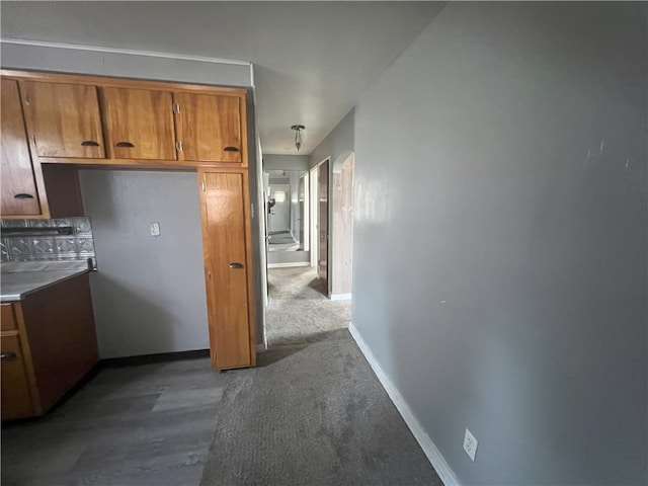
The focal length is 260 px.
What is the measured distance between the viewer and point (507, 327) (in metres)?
1.01

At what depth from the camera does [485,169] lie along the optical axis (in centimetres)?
110

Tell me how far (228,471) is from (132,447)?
0.65 m

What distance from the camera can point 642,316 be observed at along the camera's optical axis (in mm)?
641

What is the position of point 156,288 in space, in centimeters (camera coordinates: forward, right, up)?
(230, -148, -40)

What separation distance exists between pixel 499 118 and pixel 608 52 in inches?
13.3

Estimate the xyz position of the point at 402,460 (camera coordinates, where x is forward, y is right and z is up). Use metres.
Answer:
(1.48, 0.45, -1.23)

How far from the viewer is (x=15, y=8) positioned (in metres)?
1.30

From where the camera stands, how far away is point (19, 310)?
156 cm

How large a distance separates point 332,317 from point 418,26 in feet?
9.51

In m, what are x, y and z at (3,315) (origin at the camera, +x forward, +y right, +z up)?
(1.53, -1.88, -0.43)

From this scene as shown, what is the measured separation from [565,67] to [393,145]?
1.12 m

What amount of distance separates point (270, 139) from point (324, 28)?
8.62 ft

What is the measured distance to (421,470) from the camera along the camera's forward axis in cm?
142

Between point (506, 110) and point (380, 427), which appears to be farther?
point (380, 427)

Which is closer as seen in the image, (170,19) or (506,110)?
(506,110)

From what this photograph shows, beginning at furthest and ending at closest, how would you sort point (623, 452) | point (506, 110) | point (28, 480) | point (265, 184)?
point (265, 184)
point (28, 480)
point (506, 110)
point (623, 452)

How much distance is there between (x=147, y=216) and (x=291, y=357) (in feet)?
5.86

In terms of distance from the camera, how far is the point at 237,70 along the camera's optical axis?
1.85 metres

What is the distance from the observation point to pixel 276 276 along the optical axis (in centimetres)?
518

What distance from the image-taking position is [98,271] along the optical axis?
2.19 meters

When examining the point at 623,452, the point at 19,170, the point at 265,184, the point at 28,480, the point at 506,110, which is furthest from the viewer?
the point at 265,184

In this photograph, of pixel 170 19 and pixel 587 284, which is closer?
pixel 587 284
